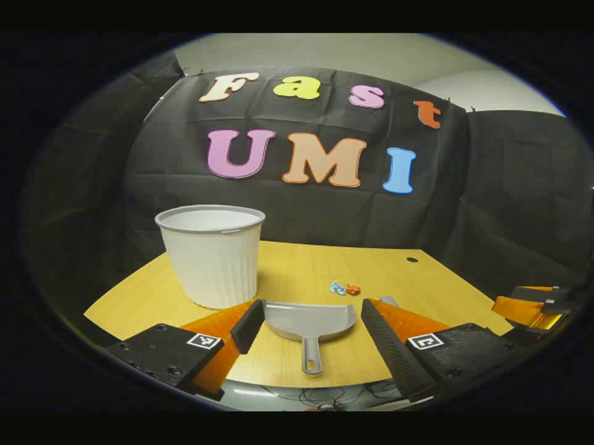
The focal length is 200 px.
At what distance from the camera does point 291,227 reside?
0.694m

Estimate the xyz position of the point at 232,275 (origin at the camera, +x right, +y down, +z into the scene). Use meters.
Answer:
(-0.099, 0.090, 0.274)

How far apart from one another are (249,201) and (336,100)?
529 mm

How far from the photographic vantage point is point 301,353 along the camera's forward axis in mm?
224

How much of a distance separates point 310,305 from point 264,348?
0.133 meters

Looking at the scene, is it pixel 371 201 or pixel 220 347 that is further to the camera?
pixel 371 201

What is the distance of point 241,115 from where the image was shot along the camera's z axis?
1.955 ft

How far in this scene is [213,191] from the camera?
66.7 centimetres

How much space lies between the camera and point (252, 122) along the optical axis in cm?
60.1

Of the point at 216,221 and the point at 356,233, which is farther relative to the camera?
the point at 356,233

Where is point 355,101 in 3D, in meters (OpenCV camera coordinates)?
(0.199, -0.502, 0.559)

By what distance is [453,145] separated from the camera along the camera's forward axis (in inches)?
22.50

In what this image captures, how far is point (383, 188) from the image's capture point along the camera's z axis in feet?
2.121

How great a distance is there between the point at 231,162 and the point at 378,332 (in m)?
0.696

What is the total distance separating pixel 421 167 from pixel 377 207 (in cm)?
26.7

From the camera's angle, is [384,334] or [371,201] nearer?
[384,334]

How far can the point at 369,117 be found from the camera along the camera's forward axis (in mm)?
575

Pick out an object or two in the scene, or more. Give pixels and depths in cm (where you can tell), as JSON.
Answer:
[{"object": "dustpan", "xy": [310, 321]}, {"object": "garbage bin", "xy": [211, 256], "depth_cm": 24.4}]
